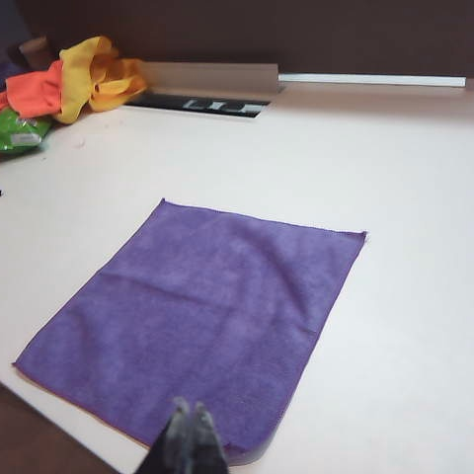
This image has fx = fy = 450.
distance camera the cloth seen at (x=204, y=321)
Use cm. Use a full sentence.
=> The cloth seen at (x=204, y=321) lies at roughly 46.7 centimeters from the camera.
